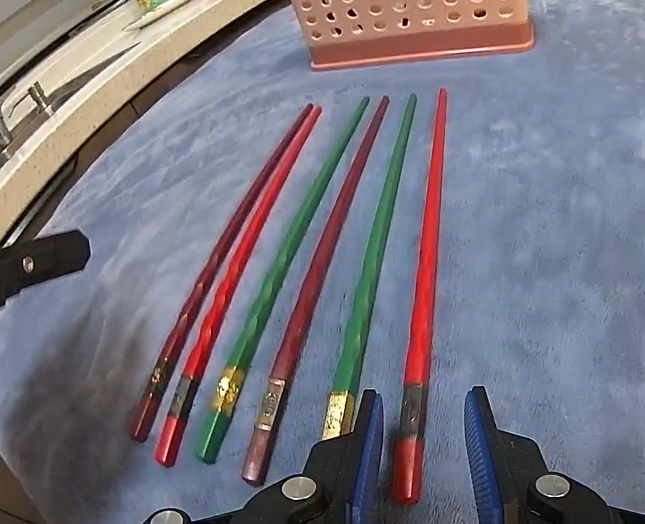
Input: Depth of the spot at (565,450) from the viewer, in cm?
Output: The depth is 10.9 centimetres.
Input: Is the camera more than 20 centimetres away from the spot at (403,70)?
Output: Yes
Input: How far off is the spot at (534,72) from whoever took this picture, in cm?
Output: That's 25.0 centimetres.
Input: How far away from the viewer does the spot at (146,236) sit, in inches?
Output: The camera is 10.7 inches from the spot at (146,236).
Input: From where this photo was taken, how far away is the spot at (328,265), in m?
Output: The depth is 0.194 metres.
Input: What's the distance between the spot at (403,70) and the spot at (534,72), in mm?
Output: Just about 97 millimetres.
